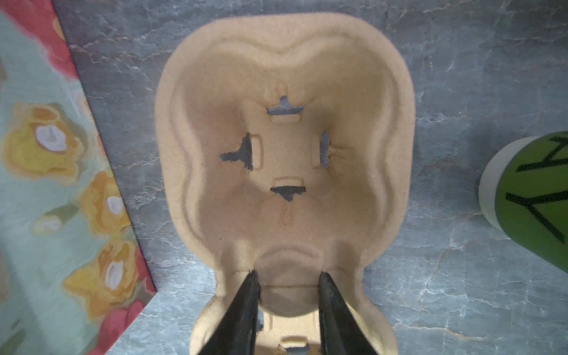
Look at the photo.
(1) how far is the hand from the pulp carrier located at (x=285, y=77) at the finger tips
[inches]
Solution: 3.6 in, roughly.
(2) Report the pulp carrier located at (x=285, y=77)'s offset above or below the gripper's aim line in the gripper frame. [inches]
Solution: Move the gripper 3.2 in up.
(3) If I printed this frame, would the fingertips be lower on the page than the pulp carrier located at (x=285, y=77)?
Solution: Yes.
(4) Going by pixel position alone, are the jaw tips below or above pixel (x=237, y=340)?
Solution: The jaw tips appear above pixel (x=237, y=340) in the frame.
